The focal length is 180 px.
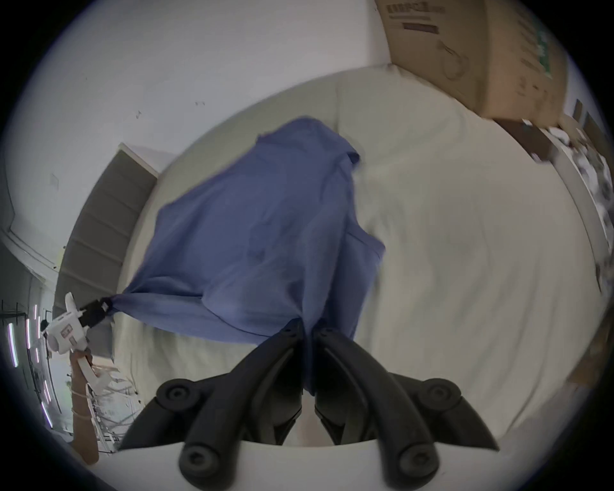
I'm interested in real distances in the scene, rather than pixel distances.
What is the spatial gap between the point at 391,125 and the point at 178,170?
91.3 centimetres

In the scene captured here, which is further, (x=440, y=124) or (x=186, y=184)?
(x=186, y=184)

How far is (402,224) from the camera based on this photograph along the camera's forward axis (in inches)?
8.64

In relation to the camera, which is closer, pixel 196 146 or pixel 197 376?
pixel 197 376

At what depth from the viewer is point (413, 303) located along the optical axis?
178 mm

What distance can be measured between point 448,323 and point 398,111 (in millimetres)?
444

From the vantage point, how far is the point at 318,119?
0.403 m

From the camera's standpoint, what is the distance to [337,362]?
65 millimetres

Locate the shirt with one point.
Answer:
(258, 239)

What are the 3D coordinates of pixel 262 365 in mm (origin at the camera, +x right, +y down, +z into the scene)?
(-18, 47, 60)

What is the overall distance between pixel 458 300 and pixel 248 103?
103.1cm

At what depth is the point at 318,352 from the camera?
0.261 feet

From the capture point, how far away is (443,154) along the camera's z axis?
0.767 ft

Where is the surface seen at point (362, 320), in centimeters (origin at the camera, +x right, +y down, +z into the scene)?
(6.4, 8.5, 19.2)

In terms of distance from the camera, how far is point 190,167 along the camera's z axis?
0.628m

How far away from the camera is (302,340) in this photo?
8.4cm

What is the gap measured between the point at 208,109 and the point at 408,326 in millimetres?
1103

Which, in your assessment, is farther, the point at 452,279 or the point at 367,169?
the point at 367,169
